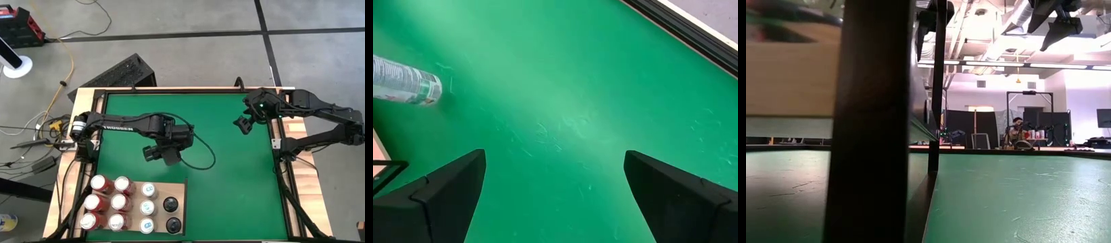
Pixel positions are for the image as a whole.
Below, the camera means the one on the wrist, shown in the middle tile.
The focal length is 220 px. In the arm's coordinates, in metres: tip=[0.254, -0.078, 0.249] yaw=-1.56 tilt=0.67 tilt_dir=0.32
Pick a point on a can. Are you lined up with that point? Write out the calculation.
Can: pixel (386, 75)
Going straight down, the gripper lands at: (579, 176)
Error right in the picture ≈ -0.249 m
Error up in the picture ≈ 0.131 m
Picture right, in the arm's axes = (cos(yaw), sin(yaw)) = (cos(-1.56), sin(-1.56)) = (0.011, -1.000)
Picture up, in the arm's axes = (-sin(yaw), cos(yaw)) = (1.000, 0.011)
Move = error right × picture right + error up × picture up = -0.249 × (0.011, -1.000) + 0.131 × (1.000, 0.011) = (0.128, 0.250) m
Goal = tip + move = (0.254, -0.078) + (0.128, 0.250) = (0.382, 0.172) m
Distance to move = √(0.128² + 0.250²) = 0.281 m
Lined up (within 0.02 m)? 0.281 ≥ 0.02, so no
